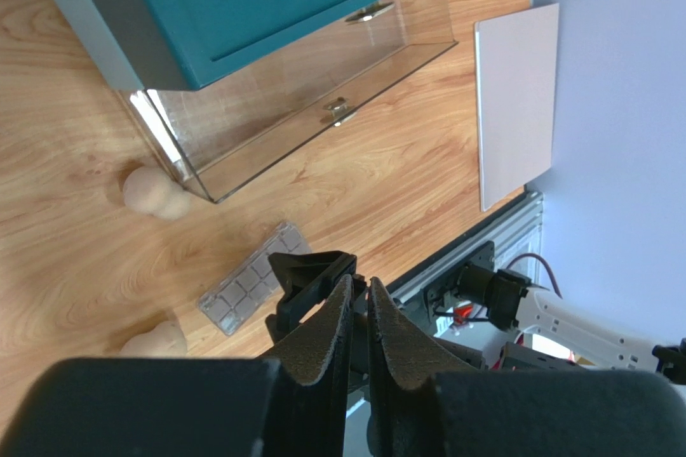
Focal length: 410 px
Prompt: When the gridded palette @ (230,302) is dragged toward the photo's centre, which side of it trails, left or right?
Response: Left.

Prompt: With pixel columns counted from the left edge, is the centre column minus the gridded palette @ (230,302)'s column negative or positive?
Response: Positive.

